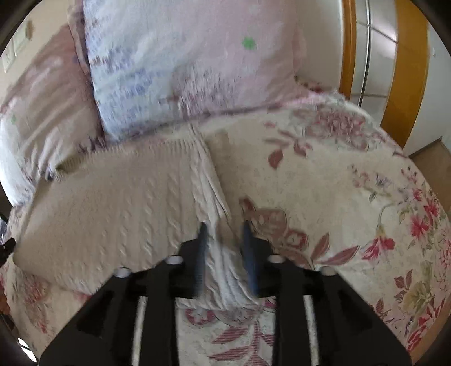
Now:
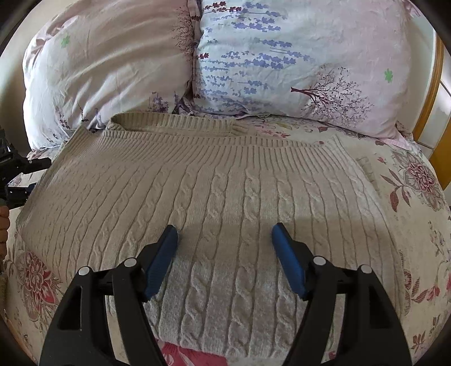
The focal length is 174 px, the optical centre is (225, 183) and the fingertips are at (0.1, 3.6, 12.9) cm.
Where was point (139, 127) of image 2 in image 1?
[74, 167]
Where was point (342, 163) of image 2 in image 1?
[188, 149]
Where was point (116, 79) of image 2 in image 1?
[51, 139]
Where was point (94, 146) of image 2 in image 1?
[50, 192]
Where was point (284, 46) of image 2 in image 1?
[140, 72]
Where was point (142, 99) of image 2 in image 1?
[69, 148]
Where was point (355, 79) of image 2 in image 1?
[209, 65]
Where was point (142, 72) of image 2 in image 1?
[64, 129]
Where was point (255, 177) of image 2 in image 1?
[129, 184]
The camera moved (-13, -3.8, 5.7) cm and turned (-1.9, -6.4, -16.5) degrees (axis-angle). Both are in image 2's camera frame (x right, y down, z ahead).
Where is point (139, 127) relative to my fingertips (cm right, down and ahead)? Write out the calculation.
Match in image 1: (74, 167)
Lens distortion: too large to triangulate
Depth by eye ≈ 22.3 cm
Right of the camera ≈ -12.5 cm
Down from the camera ≈ -8.2 cm
From the fingertips = (right, down, depth) - fingertips = (-12.5, -8.2, 22.3) - (0.1, 3.6, 12.9) = (-12.6, -11.8, 9.4) cm
Would the fingertips close on that exact spot? no
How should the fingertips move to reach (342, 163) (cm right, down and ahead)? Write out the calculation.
Match in image 1: (188, 149)
Lens distortion: too large to triangulate
Depth by eye ≈ 15.8 cm
Right of the camera ≈ 12.9 cm
Down from the camera ≈ -2.2 cm
From the fingertips = (right, down, depth) - fingertips = (12.9, -2.2, 15.8) - (0.1, 3.6, 12.9) = (12.8, -5.8, 2.9) cm
Would the fingertips close on that exact spot? no
